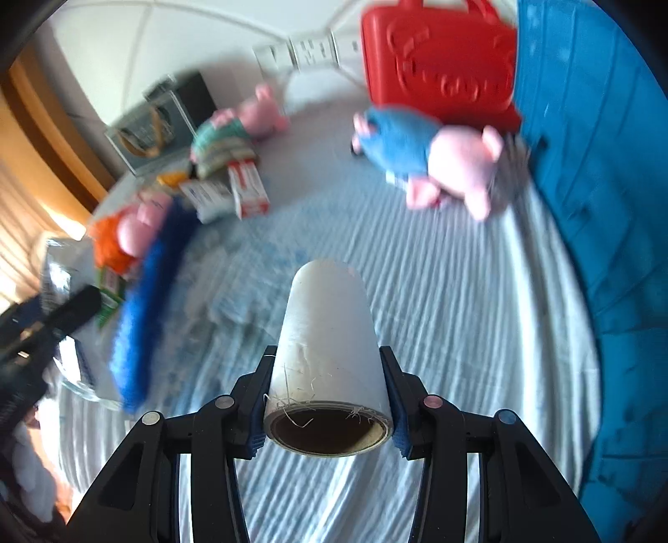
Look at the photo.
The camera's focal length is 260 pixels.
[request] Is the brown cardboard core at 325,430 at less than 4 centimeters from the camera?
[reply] No
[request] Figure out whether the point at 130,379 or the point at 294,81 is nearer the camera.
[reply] point at 130,379
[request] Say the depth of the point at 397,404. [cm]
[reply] 7.8
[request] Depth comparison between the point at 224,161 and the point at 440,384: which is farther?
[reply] point at 224,161
